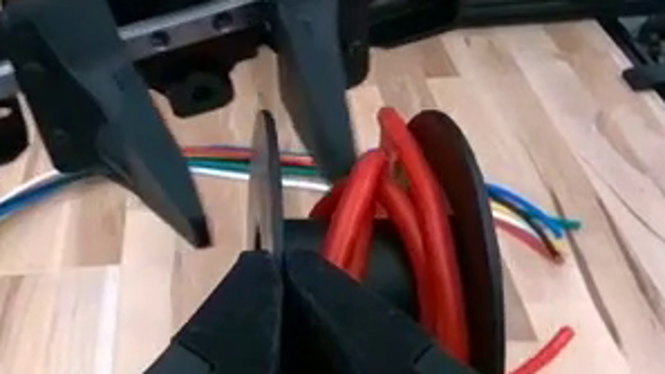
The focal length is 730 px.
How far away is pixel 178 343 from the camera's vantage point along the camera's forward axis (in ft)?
0.239

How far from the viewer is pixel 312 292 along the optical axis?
8.9cm

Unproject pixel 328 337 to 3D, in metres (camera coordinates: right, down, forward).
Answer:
(-0.001, 0.015, 0.077)

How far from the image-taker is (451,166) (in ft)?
0.426

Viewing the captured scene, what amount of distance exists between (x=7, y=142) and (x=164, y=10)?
6.8 cm

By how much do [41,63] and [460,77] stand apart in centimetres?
54.7

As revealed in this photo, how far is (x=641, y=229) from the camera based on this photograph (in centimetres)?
55.9

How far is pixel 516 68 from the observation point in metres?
0.708

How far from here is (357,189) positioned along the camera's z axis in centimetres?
12.9

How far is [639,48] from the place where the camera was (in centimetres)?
73.4

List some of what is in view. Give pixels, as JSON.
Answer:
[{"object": "red cord", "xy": [413, 207]}]

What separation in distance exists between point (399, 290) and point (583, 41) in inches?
26.57

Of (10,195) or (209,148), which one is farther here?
(209,148)

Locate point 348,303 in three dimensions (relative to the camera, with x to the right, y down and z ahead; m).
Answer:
(0.001, 0.013, 0.085)

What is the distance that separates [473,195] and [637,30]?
2.427 feet

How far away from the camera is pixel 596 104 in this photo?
67.0 cm

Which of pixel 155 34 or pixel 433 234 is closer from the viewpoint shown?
pixel 433 234

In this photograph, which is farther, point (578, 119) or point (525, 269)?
point (578, 119)
